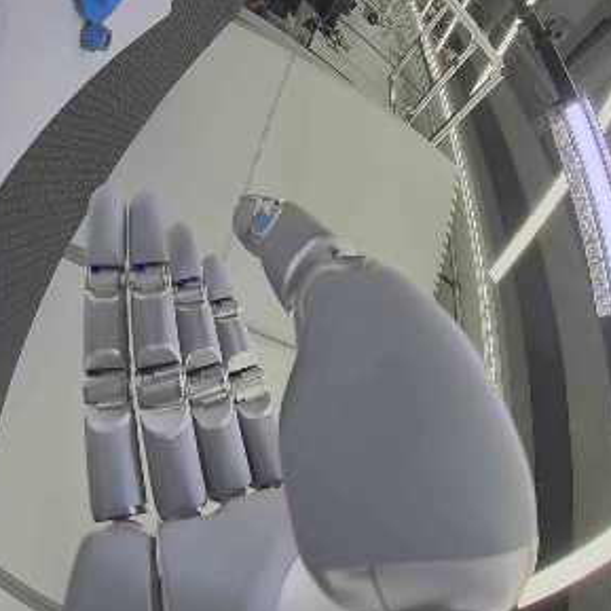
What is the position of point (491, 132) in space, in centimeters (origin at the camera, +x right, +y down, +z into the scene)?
(174.9, -132.2, 216.3)

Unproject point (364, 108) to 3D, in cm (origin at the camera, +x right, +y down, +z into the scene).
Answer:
(24.7, -66.0, 107.2)

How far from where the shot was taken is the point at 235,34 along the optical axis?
93.5 centimetres

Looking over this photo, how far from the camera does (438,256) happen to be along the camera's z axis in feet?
3.810

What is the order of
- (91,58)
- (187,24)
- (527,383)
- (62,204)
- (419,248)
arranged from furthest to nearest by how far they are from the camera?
(527,383) → (419,248) → (187,24) → (62,204) → (91,58)

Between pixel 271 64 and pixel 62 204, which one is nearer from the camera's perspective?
pixel 62 204

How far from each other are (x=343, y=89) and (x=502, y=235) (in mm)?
1798

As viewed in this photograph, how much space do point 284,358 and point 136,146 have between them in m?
0.791

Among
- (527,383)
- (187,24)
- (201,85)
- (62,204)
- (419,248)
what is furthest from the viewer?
(527,383)

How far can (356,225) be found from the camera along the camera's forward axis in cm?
104.5

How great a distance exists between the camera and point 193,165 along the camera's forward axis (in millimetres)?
885

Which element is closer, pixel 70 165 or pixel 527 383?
pixel 70 165

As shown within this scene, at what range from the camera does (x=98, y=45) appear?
145 millimetres

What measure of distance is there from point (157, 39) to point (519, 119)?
2.841 meters

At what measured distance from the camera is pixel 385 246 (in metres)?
1.081

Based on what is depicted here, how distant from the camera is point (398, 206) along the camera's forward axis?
110.5cm

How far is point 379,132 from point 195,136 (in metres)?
0.728

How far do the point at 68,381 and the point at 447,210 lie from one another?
5.133ft

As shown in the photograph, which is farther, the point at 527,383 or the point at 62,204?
the point at 527,383

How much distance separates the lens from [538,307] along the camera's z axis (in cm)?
183.1

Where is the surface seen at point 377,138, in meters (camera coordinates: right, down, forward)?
(0.297, -0.555, 1.084)

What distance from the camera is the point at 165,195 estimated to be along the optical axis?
851mm

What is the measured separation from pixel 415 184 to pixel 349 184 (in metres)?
0.323
